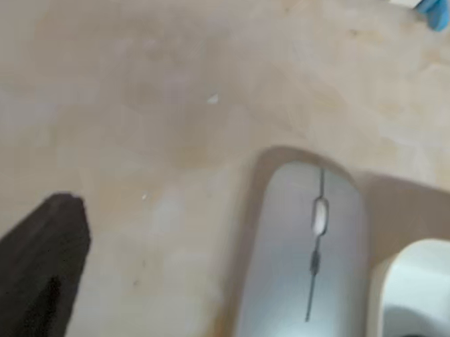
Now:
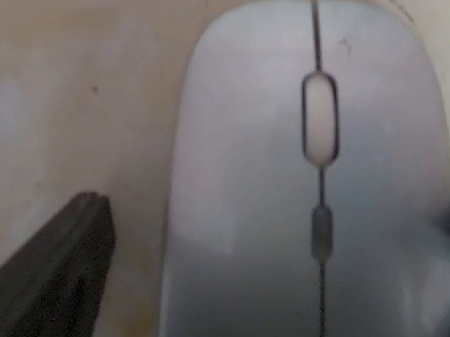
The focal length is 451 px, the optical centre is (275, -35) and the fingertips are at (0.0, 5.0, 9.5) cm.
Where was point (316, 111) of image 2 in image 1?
[319, 213]
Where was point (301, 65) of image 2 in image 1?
[314, 193]
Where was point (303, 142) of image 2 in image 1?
[307, 221]
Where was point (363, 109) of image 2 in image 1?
[331, 211]
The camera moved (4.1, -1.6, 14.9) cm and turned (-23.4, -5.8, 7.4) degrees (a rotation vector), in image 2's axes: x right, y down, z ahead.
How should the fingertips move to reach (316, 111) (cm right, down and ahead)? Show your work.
Match in image 1: (319, 213)
Lens distortion: small, but non-square pixels can throw off triangulation
Estimated depth: about 8.6 cm
Right of the camera: about 0.8 cm
Down from the camera: about 2.6 cm
From the fingertips = (right, down, depth) - fingertips = (0.8, 2.6, 8.6) - (0.0, 5.0, 9.5) = (0.8, -2.4, -0.9) cm
Would closing now pinch that exact spot? no
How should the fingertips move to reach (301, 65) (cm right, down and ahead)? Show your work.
Match in image 1: (314, 193)
Lens distortion: small, but non-square pixels can throw off triangulation
Estimated depth: about 8.8 cm
Right of the camera: about 0.5 cm
Down from the camera: about 1.8 cm
From the fingertips = (right, down, depth) - fingertips = (0.5, 1.8, 8.8) - (0.0, 5.0, 9.5) = (0.5, -3.2, -0.7) cm
Would closing now pinch that exact spot? no
